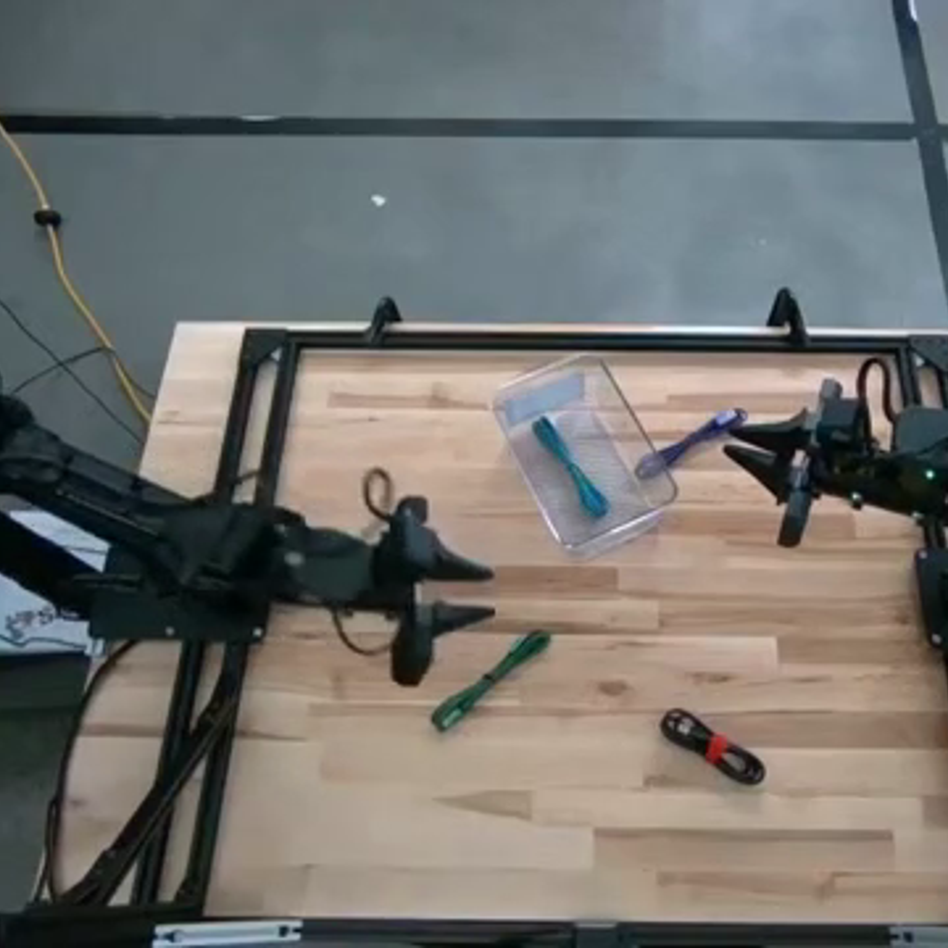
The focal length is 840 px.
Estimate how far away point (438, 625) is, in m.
0.781
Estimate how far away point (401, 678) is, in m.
0.768
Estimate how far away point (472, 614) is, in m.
0.822
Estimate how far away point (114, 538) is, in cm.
83.1
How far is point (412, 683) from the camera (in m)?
0.779
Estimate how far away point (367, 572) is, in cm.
77.8
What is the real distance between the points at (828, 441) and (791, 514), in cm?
7.6
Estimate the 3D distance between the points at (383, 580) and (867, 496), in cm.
46.6
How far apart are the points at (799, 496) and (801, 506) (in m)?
0.012
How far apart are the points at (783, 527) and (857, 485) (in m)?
0.087
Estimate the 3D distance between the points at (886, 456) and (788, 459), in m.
0.093
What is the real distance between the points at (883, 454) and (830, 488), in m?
0.059
